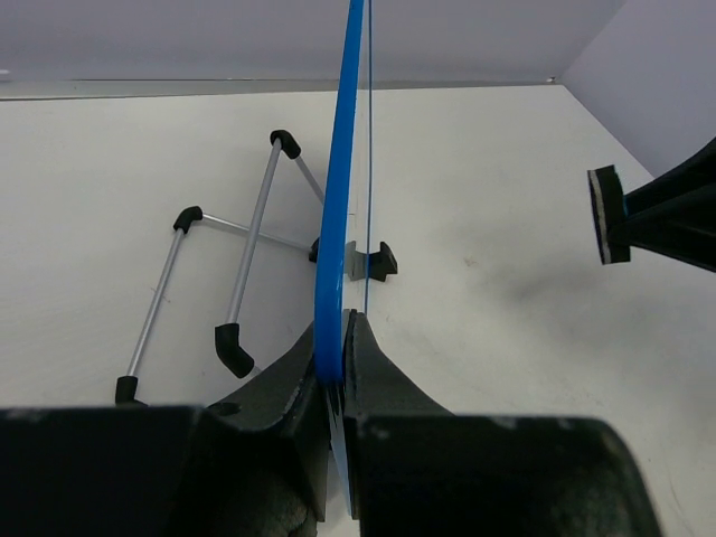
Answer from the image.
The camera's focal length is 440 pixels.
Quick one: depth of point (450, 36)? (Unit: millimeters) Return JSON.
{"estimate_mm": 628}

Is point (137, 510) farther from the camera than point (533, 282)? Return JSON.
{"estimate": false}

When you look at this photo, can you tell me which of the two, point (528, 180) or point (116, 142), is positioned farther away from the camera that took it? Return JSON.
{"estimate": "point (528, 180)"}

how far away is point (212, 229) from the camera in this shot
(Unit: millimeters) Return JSON.
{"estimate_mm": 338}

